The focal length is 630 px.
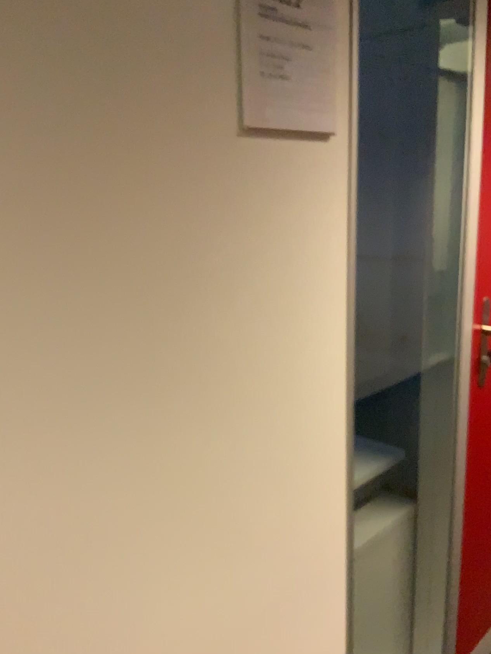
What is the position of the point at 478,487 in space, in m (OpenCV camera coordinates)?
(0.64, 0.44, 1.73)

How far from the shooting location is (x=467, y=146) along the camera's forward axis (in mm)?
1416

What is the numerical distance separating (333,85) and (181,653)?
905mm

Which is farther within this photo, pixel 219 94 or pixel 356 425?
pixel 356 425

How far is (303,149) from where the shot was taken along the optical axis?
0.99 meters

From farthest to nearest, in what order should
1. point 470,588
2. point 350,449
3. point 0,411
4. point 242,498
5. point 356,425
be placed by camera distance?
point 356,425, point 470,588, point 350,449, point 242,498, point 0,411

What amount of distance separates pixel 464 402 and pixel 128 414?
3.46 feet

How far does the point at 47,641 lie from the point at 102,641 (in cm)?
9

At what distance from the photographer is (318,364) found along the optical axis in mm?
1088

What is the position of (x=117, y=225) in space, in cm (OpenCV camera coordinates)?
(-15, -12, 74)

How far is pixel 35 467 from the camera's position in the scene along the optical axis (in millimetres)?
706

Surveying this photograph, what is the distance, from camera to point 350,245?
114 cm

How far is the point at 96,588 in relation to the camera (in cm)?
79

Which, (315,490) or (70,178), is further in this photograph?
(315,490)

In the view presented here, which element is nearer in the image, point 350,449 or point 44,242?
point 44,242

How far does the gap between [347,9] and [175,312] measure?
600 mm

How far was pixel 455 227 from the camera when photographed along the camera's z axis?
4.76ft

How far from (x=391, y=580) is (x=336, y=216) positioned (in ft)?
3.35

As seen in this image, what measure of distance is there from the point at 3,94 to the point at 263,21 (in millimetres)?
413

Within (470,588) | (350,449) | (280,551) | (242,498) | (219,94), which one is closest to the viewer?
(219,94)

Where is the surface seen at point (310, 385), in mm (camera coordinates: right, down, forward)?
(110, 100, 1075)

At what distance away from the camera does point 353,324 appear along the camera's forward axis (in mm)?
2405

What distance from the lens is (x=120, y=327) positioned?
0.77 metres
